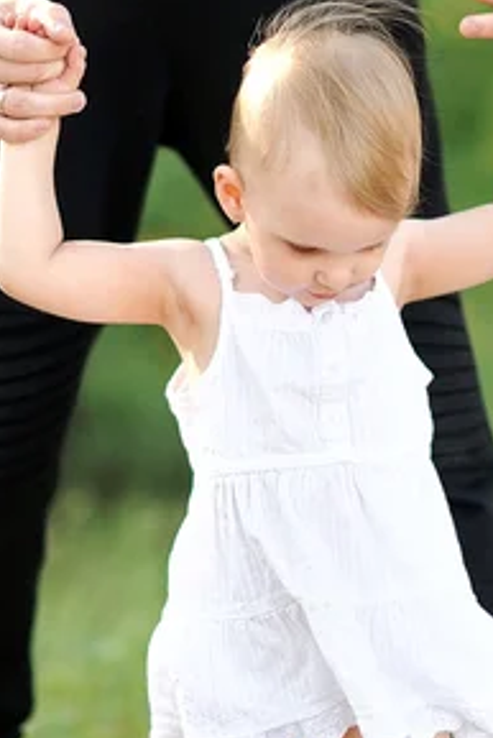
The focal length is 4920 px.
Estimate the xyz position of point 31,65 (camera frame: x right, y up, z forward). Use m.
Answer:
(-0.22, 0.31, 4.97)

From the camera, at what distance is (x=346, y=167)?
4.90m

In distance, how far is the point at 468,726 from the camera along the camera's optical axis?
5.13 m

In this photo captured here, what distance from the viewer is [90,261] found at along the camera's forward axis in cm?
509

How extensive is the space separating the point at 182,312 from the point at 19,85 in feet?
1.13

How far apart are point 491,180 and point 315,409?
13.6 metres

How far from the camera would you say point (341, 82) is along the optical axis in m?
4.96

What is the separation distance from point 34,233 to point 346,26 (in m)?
0.40

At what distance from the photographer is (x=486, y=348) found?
20.3 m

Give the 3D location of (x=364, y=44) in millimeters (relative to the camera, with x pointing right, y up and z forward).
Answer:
(120, 332, 5035)

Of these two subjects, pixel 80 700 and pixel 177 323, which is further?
pixel 80 700

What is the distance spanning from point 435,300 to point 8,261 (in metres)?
1.15

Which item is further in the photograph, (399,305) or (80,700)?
(80,700)

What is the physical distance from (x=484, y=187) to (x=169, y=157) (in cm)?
266

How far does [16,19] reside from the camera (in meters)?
5.00

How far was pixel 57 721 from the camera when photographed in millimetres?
10068

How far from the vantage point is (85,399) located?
16.8 meters

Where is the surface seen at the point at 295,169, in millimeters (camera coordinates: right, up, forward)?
(49, 200, 4935)

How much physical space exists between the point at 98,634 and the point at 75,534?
13.2 feet

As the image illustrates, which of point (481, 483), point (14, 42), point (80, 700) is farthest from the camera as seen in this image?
point (80, 700)

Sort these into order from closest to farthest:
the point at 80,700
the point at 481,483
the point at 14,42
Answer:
the point at 14,42 < the point at 481,483 < the point at 80,700

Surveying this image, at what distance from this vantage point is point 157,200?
15.3m

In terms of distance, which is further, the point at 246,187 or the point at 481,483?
the point at 481,483
